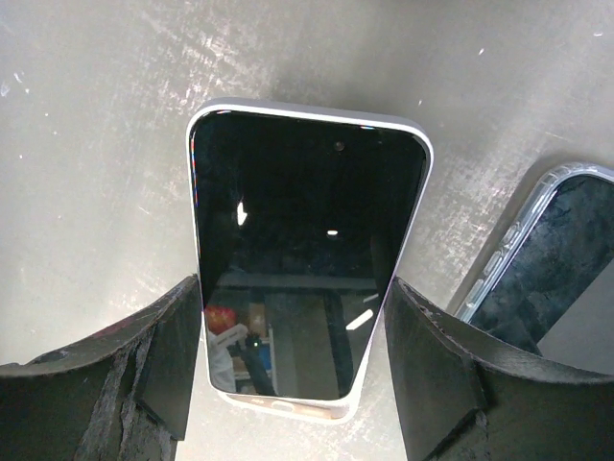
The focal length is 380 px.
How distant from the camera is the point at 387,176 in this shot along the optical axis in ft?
0.38

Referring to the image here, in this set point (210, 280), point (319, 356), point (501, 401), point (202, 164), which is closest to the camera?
point (501, 401)

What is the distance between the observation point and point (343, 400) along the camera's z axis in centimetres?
18.0

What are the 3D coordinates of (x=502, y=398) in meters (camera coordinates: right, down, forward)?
(0.033, 0.027, 0.062)

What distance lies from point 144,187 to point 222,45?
0.249 feet

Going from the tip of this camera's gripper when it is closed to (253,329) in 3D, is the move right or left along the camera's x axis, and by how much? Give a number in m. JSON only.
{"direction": "left", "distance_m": 0.018}

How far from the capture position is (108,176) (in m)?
0.18

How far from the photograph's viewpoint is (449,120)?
0.15m

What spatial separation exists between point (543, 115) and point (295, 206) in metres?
0.10

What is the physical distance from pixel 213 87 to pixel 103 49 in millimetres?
54

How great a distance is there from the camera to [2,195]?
0.20 metres

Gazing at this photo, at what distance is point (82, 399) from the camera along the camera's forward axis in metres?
0.06

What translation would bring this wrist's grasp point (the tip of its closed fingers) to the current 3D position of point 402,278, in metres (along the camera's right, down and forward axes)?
(0.048, 0.000, 0.024)

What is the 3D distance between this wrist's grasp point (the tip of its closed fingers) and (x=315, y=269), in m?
0.02

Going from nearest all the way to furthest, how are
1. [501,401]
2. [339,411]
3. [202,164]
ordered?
[501,401] → [202,164] → [339,411]

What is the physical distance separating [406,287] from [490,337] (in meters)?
0.04

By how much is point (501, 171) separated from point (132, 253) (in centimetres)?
17.8

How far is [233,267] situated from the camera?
138 mm

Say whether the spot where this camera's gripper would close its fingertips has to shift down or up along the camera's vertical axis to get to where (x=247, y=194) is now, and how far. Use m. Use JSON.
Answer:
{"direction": "up", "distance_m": 0.033}

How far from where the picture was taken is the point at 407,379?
11.8 centimetres

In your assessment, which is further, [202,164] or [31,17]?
[31,17]

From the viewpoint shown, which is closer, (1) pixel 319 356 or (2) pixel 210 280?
(2) pixel 210 280

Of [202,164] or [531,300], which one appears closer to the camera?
[202,164]

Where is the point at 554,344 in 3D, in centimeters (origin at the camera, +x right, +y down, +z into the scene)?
(10.6, 4.7, 15.9)

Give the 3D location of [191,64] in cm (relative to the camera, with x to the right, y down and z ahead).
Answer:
(-5.0, -7.2, 16.0)

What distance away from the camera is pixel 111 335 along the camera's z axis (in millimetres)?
89

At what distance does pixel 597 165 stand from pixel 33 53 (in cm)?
24.4
